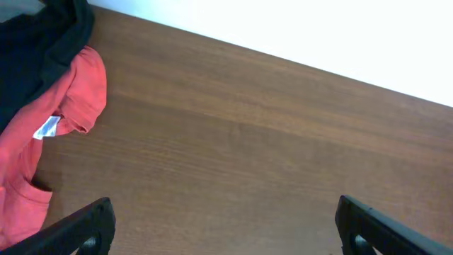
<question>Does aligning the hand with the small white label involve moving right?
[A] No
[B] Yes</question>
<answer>[A] No</answer>
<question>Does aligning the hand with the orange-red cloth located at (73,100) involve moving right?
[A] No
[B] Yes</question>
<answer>[A] No</answer>
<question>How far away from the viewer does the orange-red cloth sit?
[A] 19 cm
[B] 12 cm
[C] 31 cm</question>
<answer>[C] 31 cm</answer>
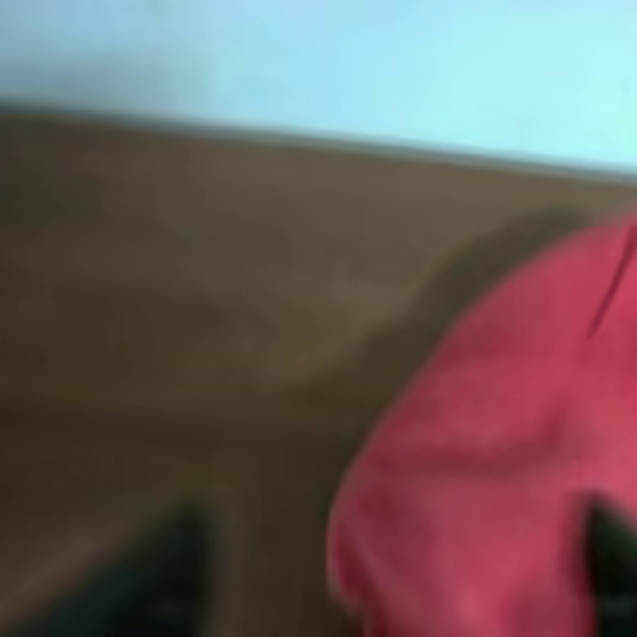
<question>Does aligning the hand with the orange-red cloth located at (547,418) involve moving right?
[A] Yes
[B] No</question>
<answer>[A] Yes</answer>
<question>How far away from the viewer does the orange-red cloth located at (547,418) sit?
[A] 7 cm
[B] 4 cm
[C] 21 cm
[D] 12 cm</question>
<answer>[C] 21 cm</answer>
